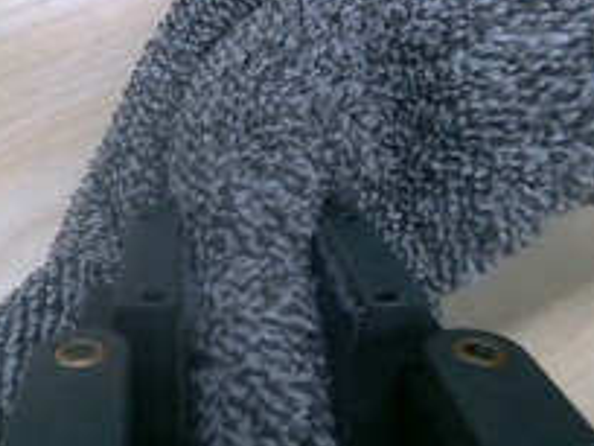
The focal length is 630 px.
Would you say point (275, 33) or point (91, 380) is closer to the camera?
point (91, 380)

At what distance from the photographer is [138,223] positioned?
0.09 m

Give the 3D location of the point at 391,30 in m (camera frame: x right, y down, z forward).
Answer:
(0.013, -0.028, 0.095)

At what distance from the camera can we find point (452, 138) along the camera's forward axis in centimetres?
9.5

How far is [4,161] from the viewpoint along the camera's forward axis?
130mm

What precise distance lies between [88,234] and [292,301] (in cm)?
3.5

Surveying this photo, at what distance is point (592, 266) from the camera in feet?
0.49

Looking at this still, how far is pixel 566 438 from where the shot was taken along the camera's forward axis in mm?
60

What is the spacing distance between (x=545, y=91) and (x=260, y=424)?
0.197 ft

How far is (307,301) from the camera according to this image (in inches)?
3.30

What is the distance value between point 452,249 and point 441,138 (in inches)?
0.63

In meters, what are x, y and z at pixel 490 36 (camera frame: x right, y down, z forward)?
(0.027, -0.027, 0.095)

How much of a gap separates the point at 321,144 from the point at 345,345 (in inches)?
1.18

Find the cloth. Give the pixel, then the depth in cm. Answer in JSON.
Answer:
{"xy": [379, 112], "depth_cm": 9.4}

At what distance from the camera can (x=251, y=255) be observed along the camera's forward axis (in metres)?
0.09

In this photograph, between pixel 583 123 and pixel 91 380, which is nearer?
pixel 91 380

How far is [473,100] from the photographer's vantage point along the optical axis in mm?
94

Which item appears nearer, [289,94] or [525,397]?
[525,397]
